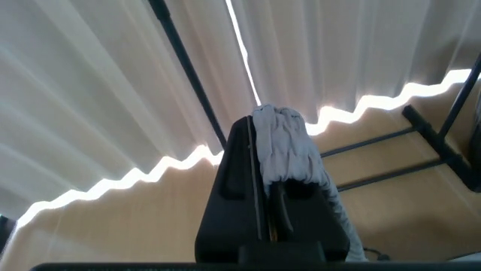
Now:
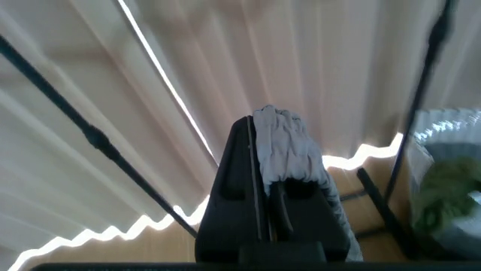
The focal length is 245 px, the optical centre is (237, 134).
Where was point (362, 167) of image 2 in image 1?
[409, 104]
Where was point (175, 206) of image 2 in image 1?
[200, 146]
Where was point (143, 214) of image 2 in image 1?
[165, 155]
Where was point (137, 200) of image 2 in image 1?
[162, 137]
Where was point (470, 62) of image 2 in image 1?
out of view
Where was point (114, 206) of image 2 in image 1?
[137, 144]
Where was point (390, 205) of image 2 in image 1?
[447, 139]
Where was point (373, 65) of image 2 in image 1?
out of view
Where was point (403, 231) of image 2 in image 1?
[464, 165]
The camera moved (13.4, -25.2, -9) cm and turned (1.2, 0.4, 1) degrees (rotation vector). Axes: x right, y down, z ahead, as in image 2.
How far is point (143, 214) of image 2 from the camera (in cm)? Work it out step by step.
In image 1: (165, 155)
Lens distortion: small
Corrected for the turn = (165, 155) rotated by (-1.2, -0.4, -1) degrees = (163, 162)
Shift in y = 162 − 214 = -52 px
Pixels from centre = 162 − 134 = 28 px
Depth = (focal length × move down − pixels from centre × move ahead) ÷ shift = (245 × (-25.2) − 28 × (-9)) ÷ (-52) = (-6174 − (-252)) ÷ (-52) = -5922 ÷ (-52) = 113.9 cm
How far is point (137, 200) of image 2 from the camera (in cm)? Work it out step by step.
In image 1: (162, 137)
Lens distortion: small
Corrected for the turn = (162, 137) rotated by (-1.2, -0.4, -1) degrees = (160, 143)
Shift in y = 143 − 200 = -57 px
Pixels from centre = 143 − 134 = 9 px
Depth = (focal length × move down − pixels from centre × move ahead) ÷ shift = (245 × (-25.2) − 9 × (-9)) ÷ (-57) = (-6174 − (-81)) ÷ (-57) = -6093 ÷ (-57) = 106.9 cm
